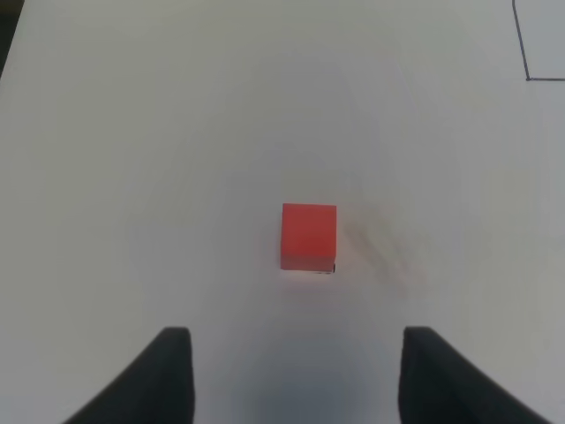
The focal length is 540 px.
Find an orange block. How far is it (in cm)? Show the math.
Pixel: (309, 224)
Endpoints: (307, 271), (310, 205)
Span in pixels = √((310 − 307)² + (271 − 205)²) = 66 px
Actual span ≈ 5.0 cm
Depth = focal length × actual span / span in pixels = 540 × 5.0 / 66 = 40.9 cm
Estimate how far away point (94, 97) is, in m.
0.472
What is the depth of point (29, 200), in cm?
43.7
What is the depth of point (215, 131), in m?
0.456
